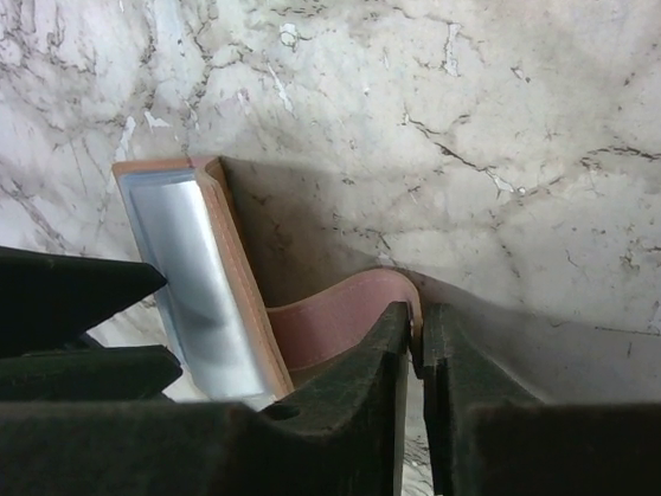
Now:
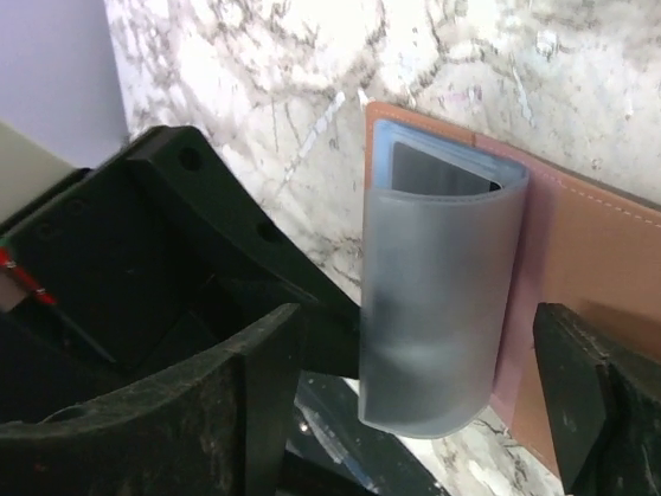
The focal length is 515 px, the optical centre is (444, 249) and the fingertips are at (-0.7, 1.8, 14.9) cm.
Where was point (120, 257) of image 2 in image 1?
out of view
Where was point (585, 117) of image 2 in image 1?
[335, 101]
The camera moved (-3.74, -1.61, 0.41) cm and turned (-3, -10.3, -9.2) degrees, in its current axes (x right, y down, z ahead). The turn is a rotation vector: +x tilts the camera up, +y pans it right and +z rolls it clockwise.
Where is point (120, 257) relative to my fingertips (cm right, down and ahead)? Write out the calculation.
Same point in image 1: out of view, so can't triangulate
Depth by eye ≈ 14.9 cm
Right of the camera = (x − centre x) × depth ÷ focal length = (120 − 444) × 14.9 ÷ 515 = -9.4 cm
Down from the camera = (y − centre y) × depth ÷ focal length = (257 − 249) × 14.9 ÷ 515 = 0.2 cm
From the fingertips = (right, down, depth) − fingertips = (-9.4, 0.2, 14.9) − (-0.7, 1.8, 14.9) = (-8.7, -1.6, 0.0) cm
Between the fingers? no
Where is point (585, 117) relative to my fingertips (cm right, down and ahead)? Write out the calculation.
Same point in image 1: (335, 101)
Lens distortion: small
With the camera's turn undone = (335, 101) rotated by (3, 10.3, 9.2) degrees = (455, 66)
Shift in x = 455 − 585 = -130 px
Pixels from centre = 455 − 444 = 11 px
Depth = (focal length × move right − pixels from centre × move ahead) ÷ shift = (515 × (-3.74) − 11 × 0.41) ÷ (-130) = (-1926.1 − 4.51) ÷ (-130) = -1930.61 ÷ (-130) = 14.9 cm
Right of the camera = (x − centre x) × depth ÷ focal length = (585 − 444) × 14.9 ÷ 515 = 4.1 cm
Down from the camera = (y − centre y) × depth ÷ focal length = (117 − 249) × 14.9 ÷ 515 = -3.8 cm
From the fingertips = (right, down, depth) − fingertips = (4.1, -3.8, 14.9) − (-0.7, 1.8, 14.9) = (4.8, -5.6, 0.0) cm
Between the fingers? no
